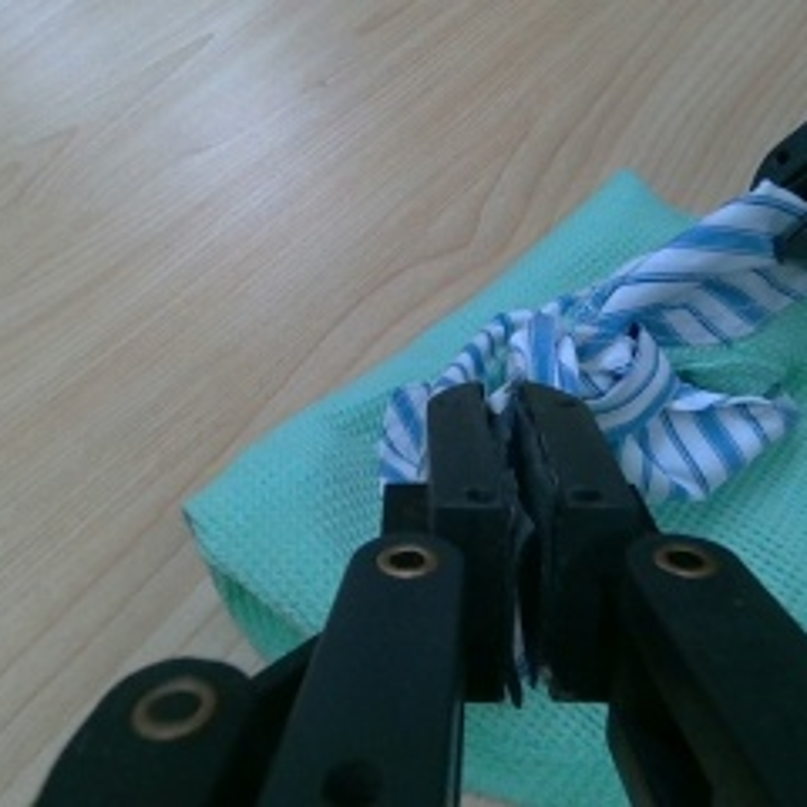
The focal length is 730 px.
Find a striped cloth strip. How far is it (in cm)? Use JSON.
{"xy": [650, 344], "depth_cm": 12.9}
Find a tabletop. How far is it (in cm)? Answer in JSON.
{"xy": [48, 253], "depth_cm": 24.3}
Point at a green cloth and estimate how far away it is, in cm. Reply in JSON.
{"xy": [801, 506], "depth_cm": 17.9}
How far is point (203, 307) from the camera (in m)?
0.23
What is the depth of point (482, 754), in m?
0.15
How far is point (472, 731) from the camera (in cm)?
15.7
